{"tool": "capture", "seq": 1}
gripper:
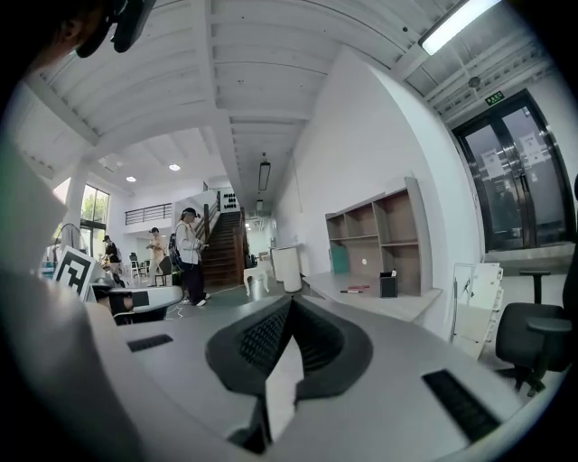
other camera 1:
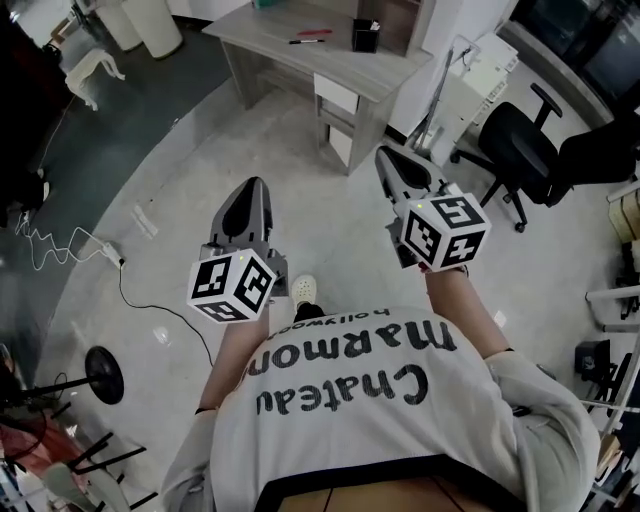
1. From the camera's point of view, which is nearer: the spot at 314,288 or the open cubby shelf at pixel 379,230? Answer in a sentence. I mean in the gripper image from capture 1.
Measured from the camera, the closer of the spot at 314,288 and the open cubby shelf at pixel 379,230 is the open cubby shelf at pixel 379,230.
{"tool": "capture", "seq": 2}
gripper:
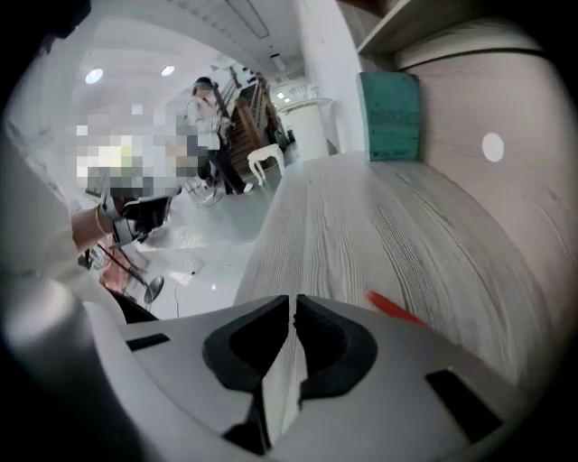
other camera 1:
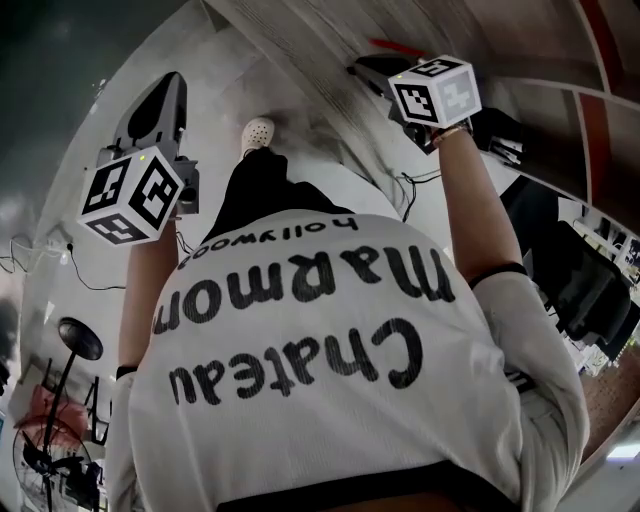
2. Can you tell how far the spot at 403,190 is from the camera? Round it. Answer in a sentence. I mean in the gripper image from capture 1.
Relative to the camera, the spot at 403,190 sits at a depth of 0.6 meters.
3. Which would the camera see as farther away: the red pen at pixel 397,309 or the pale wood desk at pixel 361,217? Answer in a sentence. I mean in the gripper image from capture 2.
Between the red pen at pixel 397,309 and the pale wood desk at pixel 361,217, the one lying at greater depth is the pale wood desk.
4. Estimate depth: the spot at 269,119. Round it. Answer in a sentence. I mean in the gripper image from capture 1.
From the look of it, the spot at 269,119 is 1.7 meters from the camera.
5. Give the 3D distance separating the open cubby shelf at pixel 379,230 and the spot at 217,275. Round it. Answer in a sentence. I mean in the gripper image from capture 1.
The actual distance between the open cubby shelf at pixel 379,230 and the spot at 217,275 is close to 3.5 meters.
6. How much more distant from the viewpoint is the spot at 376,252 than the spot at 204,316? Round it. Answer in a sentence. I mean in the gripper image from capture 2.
Subtracting the depth of the spot at 204,316 from that of the spot at 376,252 gives 0.1 meters.
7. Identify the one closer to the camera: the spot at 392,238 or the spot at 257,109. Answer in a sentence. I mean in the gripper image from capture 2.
Weighing the spot at 392,238 against the spot at 257,109 for camera distance, the nearer is the spot at 392,238.
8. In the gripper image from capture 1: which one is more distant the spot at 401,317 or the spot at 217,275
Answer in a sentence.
Of the spot at 401,317 and the spot at 217,275, the one farther from the camera is the spot at 217,275.
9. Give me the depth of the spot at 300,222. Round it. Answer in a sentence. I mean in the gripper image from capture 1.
Looking through the camera, the spot at 300,222 is about 2.5 meters away.
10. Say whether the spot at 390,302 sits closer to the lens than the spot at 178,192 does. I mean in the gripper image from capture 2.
Yes
